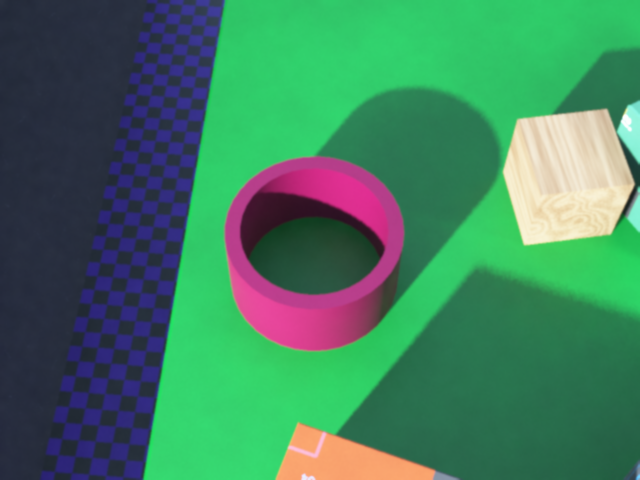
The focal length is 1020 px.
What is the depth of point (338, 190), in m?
0.554
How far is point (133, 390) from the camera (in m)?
1.502
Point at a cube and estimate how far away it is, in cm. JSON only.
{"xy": [566, 176], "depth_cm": 53.6}
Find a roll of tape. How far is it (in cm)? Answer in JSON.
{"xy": [320, 199], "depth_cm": 56.6}
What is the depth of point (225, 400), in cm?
52.4
